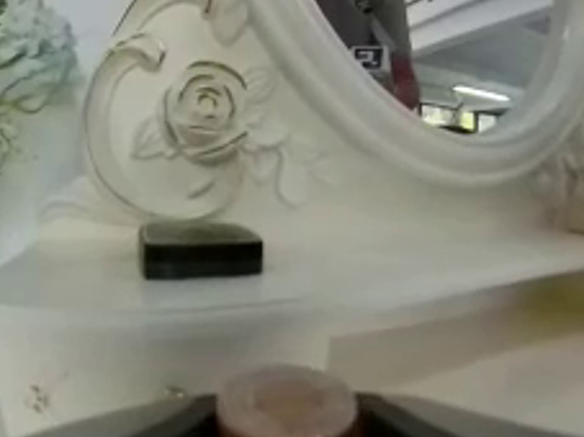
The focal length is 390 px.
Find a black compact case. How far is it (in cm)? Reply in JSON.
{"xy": [201, 253], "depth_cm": 20.0}
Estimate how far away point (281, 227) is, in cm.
29.2
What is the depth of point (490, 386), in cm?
25.0
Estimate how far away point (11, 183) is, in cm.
23.6
